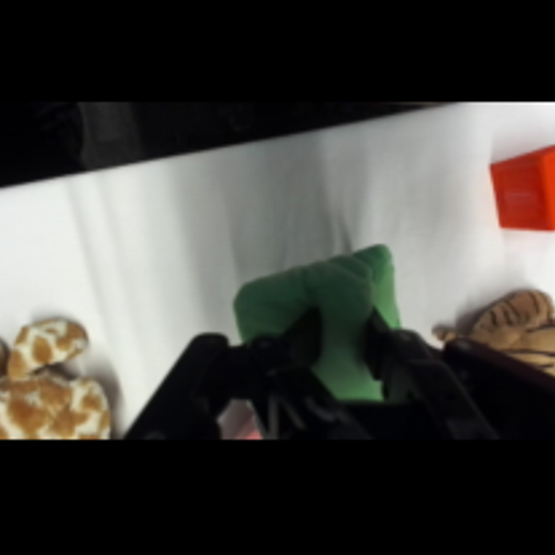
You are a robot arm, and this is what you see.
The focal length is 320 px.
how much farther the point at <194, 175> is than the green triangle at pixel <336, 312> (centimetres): 11
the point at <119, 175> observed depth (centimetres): 25
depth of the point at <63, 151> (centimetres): 103
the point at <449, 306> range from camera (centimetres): 29
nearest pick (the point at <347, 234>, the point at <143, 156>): point at <347, 234>
